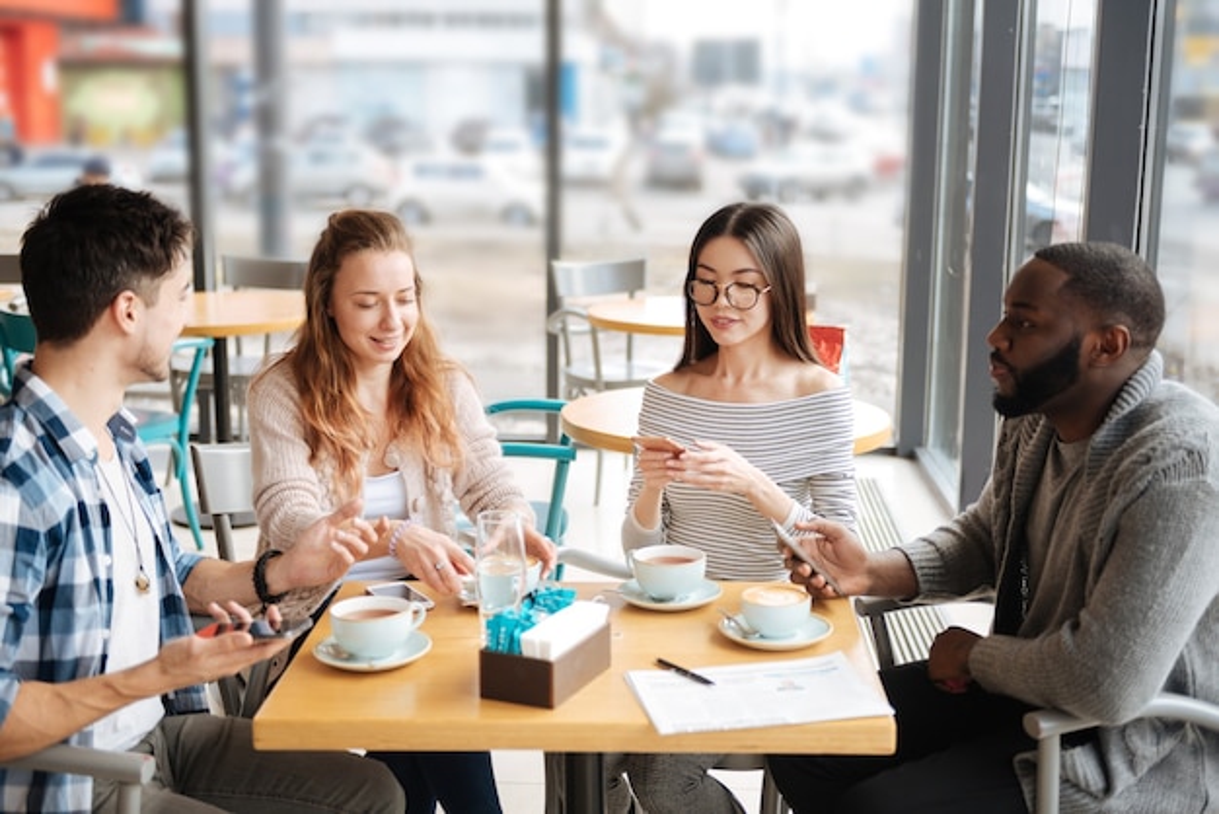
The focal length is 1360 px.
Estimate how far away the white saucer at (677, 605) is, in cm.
204.7
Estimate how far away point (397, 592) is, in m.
2.113
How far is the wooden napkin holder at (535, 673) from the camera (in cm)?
168.1
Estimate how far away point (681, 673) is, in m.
1.777
